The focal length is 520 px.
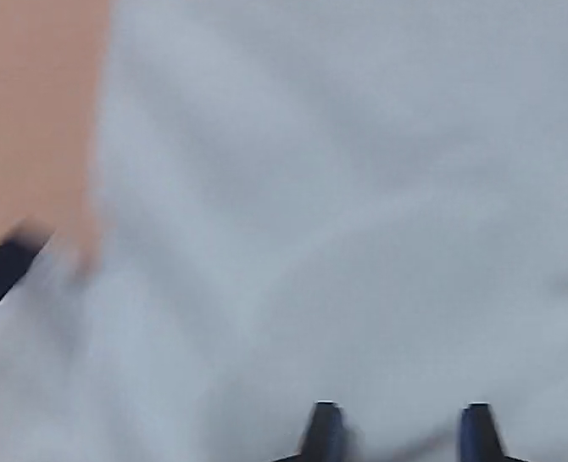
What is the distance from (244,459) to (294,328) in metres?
0.044

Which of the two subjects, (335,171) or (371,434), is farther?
(335,171)

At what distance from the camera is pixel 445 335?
162 millimetres

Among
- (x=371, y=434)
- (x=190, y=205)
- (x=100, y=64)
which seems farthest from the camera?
(x=100, y=64)

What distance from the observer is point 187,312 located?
17.3 cm

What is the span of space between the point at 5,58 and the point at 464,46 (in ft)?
0.838

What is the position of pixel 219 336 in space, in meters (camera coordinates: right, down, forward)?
(-0.022, 0.034, 0.167)

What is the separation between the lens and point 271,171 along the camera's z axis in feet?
0.646

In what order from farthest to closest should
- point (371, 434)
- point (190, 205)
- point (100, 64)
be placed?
point (100, 64), point (190, 205), point (371, 434)

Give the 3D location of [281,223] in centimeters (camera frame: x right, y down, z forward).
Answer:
(-0.1, -0.3, 18.6)

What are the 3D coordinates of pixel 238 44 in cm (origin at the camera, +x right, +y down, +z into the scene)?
(-2.4, -8.6, 23.3)

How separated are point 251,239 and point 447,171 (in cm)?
7.7

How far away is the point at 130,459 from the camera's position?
0.493 ft

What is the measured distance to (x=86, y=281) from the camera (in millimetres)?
186

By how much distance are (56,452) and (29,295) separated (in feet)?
0.196

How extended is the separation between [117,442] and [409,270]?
0.370 ft

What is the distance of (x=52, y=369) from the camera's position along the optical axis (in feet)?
0.557

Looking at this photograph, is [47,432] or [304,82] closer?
[47,432]

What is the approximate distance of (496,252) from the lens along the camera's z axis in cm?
17.3

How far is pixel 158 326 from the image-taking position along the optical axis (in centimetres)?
17.2

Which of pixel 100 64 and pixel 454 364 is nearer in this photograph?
pixel 454 364

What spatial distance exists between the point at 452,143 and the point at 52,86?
20.0cm

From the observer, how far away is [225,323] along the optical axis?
16.9cm
